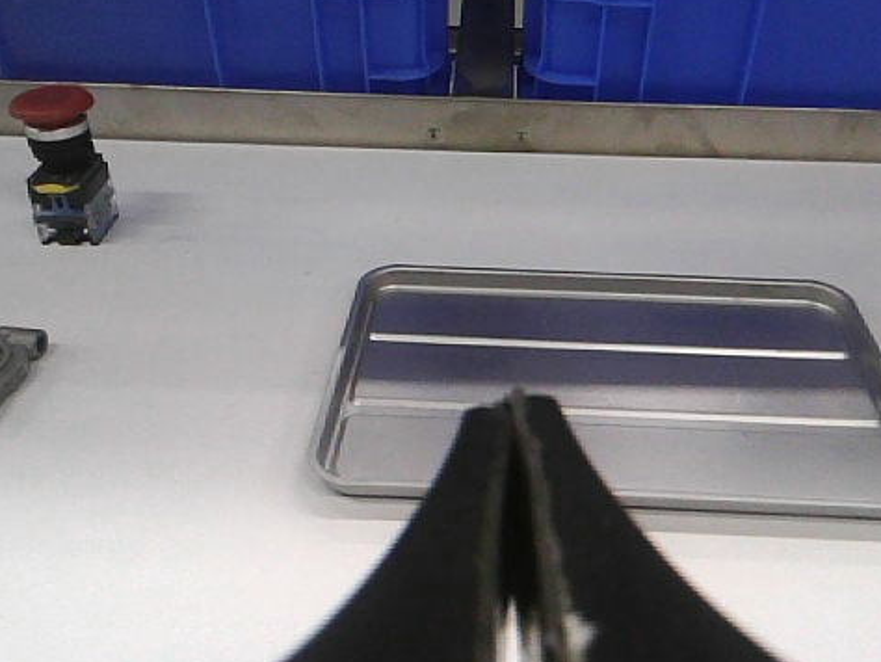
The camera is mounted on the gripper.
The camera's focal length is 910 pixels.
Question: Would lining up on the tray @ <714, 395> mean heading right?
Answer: yes

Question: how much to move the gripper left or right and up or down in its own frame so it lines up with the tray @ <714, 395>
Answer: right by 0.088 metres and down by 0.135 metres

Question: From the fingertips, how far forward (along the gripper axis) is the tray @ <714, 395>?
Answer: 0.241 metres

